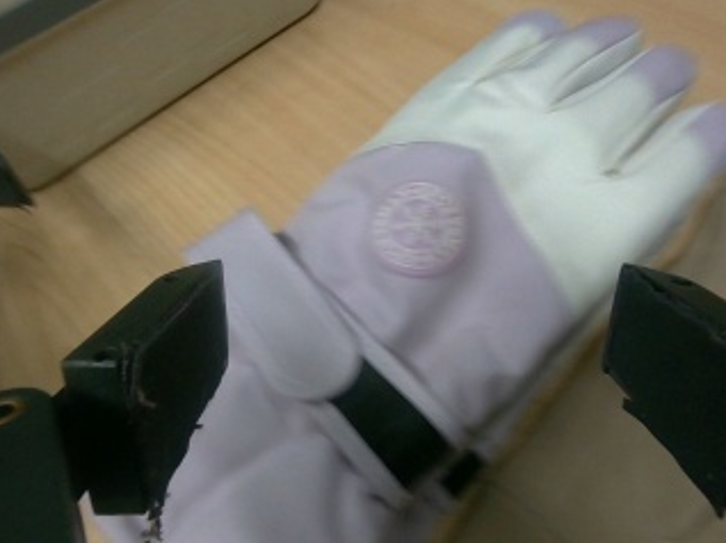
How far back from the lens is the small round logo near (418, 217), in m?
0.148m or so.
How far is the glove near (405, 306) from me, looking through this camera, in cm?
About 14.0cm.
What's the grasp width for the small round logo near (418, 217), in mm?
Looks like 28mm.
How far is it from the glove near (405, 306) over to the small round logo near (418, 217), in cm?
It's about 2.7cm.
